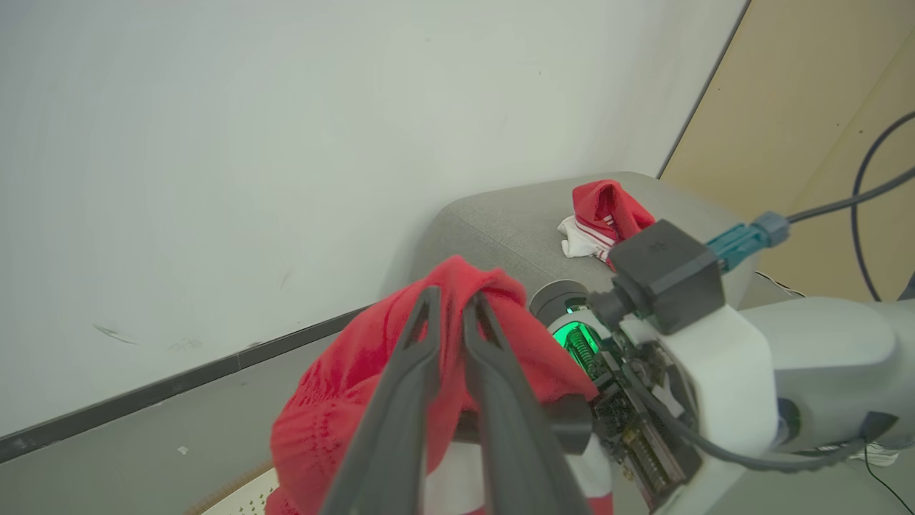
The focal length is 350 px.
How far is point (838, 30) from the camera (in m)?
1.188
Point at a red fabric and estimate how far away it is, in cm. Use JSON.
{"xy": [602, 201], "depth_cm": 54.4}
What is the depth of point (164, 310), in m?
0.504
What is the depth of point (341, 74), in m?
0.493
